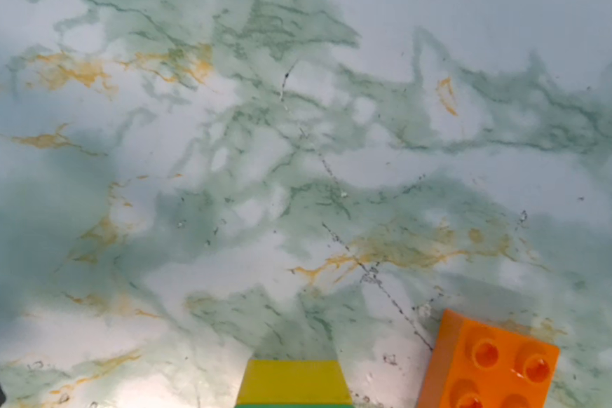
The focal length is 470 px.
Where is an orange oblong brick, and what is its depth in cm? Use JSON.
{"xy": [491, 368], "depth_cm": 14.5}
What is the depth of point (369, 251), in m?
0.164
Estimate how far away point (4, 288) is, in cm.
16.4
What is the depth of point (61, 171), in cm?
16.2
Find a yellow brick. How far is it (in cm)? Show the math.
Location: (304, 388)
Edges: (242, 382), (345, 382)
Size in pixels = 345 − 242 = 103 px
Real size ≈ 3.1 cm
Depth = focal length × real size / size in pixels = 470 × 3.1 / 103 = 14.1 cm
